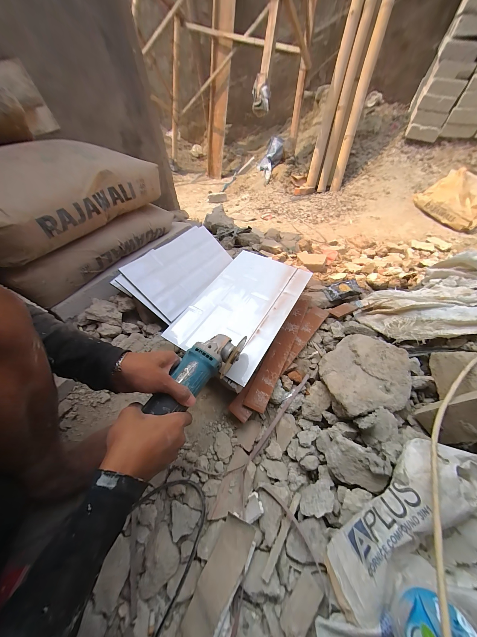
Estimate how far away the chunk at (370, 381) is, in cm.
46.7
